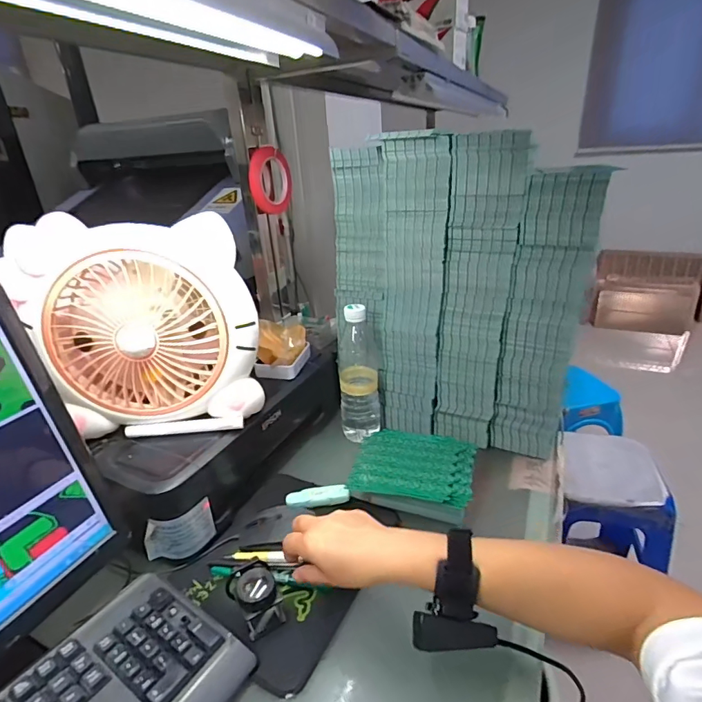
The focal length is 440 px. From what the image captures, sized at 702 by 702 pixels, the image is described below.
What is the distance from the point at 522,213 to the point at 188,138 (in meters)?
2.03

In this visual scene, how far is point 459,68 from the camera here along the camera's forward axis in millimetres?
1107

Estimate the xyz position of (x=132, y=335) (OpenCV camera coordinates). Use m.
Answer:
(-0.245, -0.016, 0.501)

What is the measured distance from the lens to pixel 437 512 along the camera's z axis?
0.55m

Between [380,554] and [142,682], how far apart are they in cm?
23.3

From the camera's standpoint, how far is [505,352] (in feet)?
2.04

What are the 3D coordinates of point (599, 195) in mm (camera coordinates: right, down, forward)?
(284, -177, 508)

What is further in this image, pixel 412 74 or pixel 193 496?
pixel 412 74

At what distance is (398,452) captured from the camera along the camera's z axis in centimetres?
62.3

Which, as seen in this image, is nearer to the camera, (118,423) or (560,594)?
(560,594)

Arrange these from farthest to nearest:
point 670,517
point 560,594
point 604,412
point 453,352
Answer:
point 604,412 > point 670,517 > point 453,352 > point 560,594

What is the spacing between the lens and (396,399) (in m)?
0.72

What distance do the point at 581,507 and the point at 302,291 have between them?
1413mm

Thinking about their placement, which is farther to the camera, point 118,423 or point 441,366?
point 441,366

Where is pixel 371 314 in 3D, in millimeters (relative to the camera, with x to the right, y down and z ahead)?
(34, -57, 718)

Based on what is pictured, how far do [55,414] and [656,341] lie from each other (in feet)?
8.82

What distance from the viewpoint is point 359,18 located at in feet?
1.98

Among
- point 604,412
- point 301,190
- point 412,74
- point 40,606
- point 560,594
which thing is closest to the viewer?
point 560,594

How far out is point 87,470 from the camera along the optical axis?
441 millimetres

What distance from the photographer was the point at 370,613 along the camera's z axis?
443 mm

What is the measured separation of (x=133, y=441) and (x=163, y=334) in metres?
0.14

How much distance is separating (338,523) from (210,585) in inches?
7.36

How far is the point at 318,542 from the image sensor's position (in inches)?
16.24
